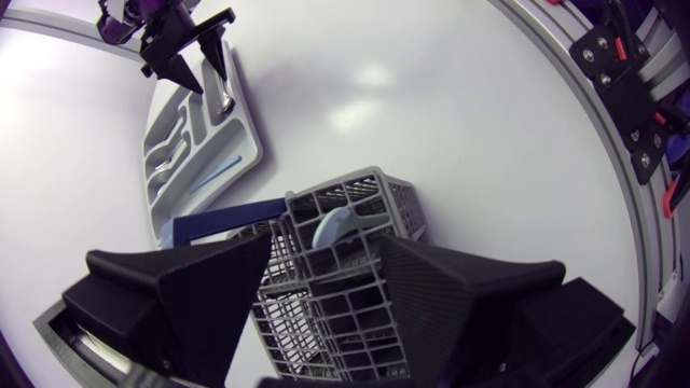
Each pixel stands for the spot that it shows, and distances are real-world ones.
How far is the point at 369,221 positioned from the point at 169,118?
0.548 m

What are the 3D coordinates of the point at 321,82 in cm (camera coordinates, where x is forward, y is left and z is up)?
(30.3, 1.7, 12.2)

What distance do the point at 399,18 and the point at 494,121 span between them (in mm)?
173

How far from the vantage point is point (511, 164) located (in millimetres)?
195

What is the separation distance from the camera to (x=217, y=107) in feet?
1.237

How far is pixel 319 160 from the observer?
295mm

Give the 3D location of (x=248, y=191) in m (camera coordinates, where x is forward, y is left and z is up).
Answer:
(0.349, 0.129, -0.023)

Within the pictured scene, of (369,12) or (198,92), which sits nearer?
(369,12)

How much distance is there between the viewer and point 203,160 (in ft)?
1.240

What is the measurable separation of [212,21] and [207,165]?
248 mm

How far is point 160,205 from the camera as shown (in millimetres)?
427

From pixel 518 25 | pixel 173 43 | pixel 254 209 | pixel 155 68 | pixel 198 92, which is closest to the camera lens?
pixel 254 209

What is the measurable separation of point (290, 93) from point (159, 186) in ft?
1.322

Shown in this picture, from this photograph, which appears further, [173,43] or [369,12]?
[369,12]

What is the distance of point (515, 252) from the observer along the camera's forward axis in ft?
0.607

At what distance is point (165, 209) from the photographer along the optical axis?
1.470 ft

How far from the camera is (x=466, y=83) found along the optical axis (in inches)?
8.64

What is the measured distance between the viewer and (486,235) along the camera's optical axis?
0.202m

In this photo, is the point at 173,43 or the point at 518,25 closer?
the point at 518,25

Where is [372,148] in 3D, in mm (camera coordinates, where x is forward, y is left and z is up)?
(265, -41, 30)

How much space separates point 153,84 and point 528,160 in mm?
1243

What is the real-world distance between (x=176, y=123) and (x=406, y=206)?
54.9cm

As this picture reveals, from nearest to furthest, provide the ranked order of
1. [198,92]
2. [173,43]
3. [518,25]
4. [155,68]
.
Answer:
[518,25] < [173,43] < [155,68] < [198,92]
